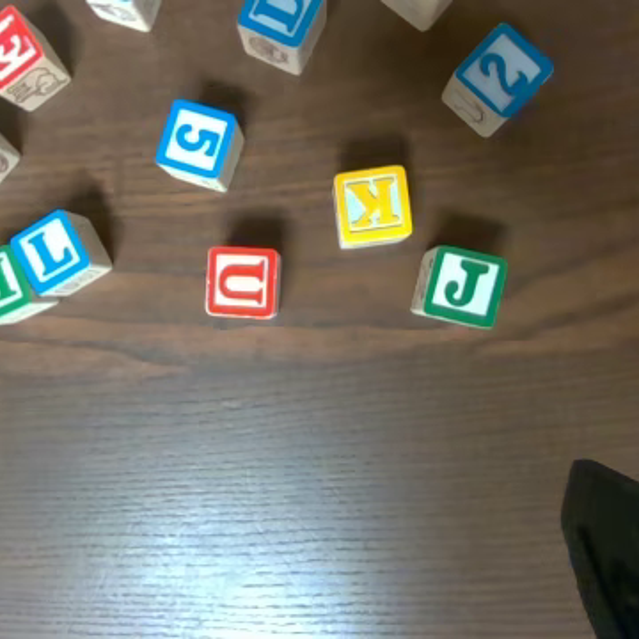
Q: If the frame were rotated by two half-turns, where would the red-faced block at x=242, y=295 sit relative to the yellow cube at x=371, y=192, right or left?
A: left
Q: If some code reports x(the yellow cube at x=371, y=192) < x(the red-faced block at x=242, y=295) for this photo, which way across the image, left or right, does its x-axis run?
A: left
